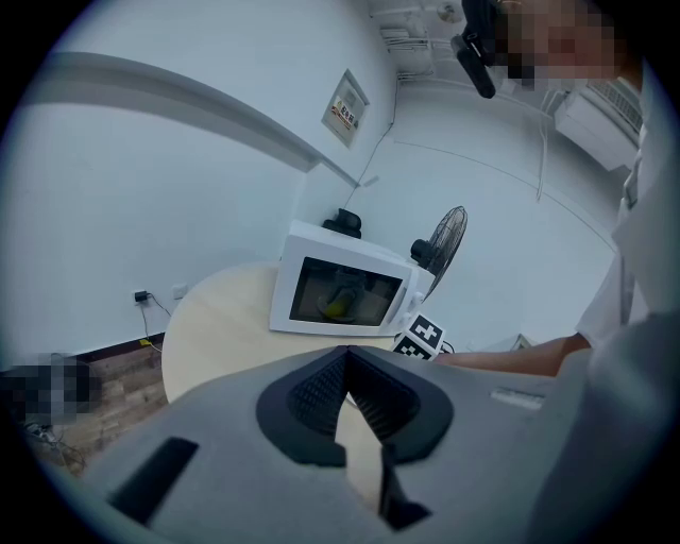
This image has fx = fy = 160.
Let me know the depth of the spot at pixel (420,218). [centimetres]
around 147.0 centimetres

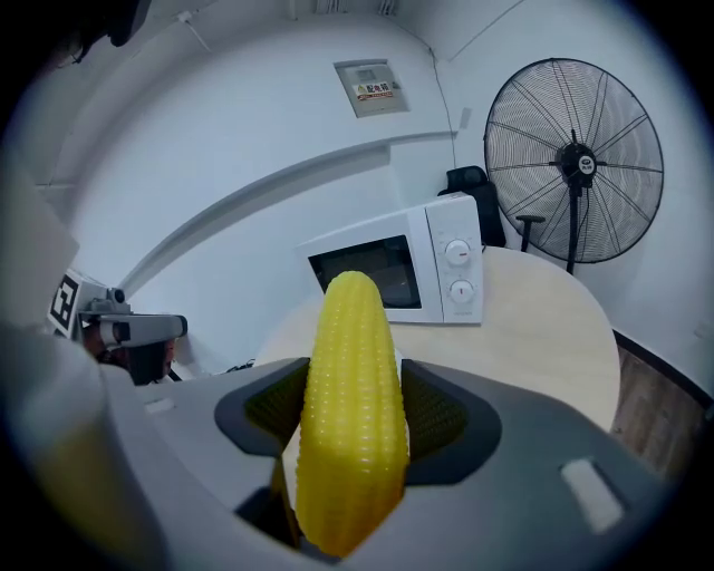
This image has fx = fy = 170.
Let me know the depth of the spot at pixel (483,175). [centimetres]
around 99.7 centimetres

